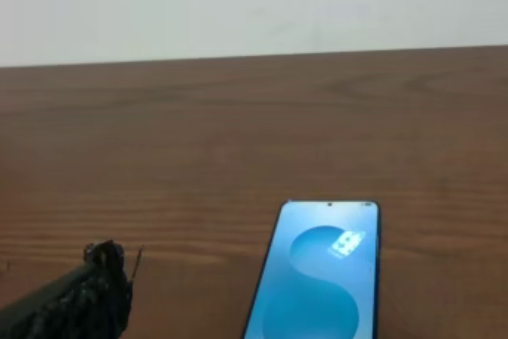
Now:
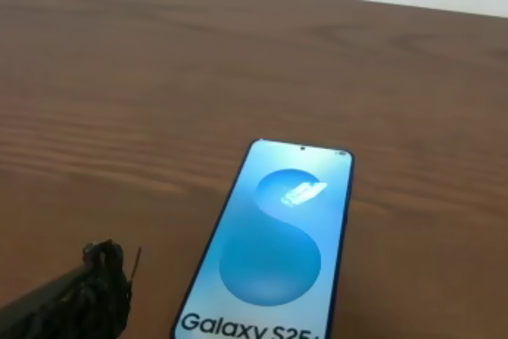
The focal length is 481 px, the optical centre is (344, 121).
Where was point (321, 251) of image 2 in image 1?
[358, 303]
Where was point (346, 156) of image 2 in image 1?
[372, 206]
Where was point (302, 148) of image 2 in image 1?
[329, 203]
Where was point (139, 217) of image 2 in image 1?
[184, 292]
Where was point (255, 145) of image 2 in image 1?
[285, 207]
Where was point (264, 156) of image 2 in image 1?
[294, 217]
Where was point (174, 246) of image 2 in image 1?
[219, 316]
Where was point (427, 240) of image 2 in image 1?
[461, 279]
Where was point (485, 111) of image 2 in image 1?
[503, 141]
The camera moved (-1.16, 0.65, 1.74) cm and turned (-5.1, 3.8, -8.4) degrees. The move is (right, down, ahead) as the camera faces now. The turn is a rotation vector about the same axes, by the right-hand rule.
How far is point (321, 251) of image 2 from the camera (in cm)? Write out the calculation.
In image 1: (358, 303)
Lens distortion: small
Without the rotation = (358, 303) rotated by (5.1, -3.8, 8.4) degrees = (303, 254)
Disparity in x = 303 − 321 = -18 px
Pixels from centre = 303 − 344 = -41 px
Depth = (focal length × move right − pixels from centre × move ahead) / disparity = (481 × (-1.16) − (-41) × 1.74) / (-18) = (-557.96 − (-71.34)) / (-18) = -486.62 / (-18) = 27.0 cm
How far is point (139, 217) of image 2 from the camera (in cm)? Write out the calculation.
In image 1: (184, 292)
Lens distortion: small
Without the rotation = (184, 292) rotated by (5.1, -3.8, 8.4) degrees = (132, 222)
Disparity in x = 132 − 139 = -7 px, too small to triangulate
Estimated depth ≈ 28.5 cm
